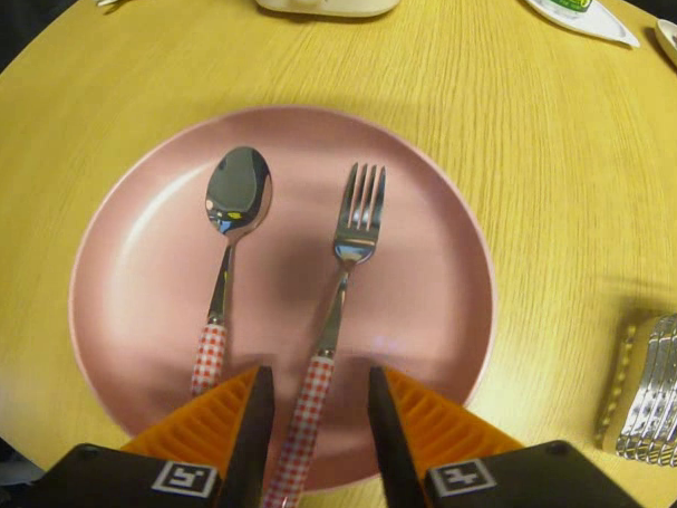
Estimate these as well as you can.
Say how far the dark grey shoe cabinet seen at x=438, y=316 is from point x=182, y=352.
No dark grey shoe cabinet visible.
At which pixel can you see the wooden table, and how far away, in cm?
x=586, y=153, 19 centimetres
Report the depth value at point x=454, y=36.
23 centimetres.
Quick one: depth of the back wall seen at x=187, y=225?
Not in view.
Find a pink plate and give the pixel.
x=428, y=198
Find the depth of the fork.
16 centimetres.
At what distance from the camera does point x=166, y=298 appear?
17 centimetres.
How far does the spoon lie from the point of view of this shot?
17 centimetres.
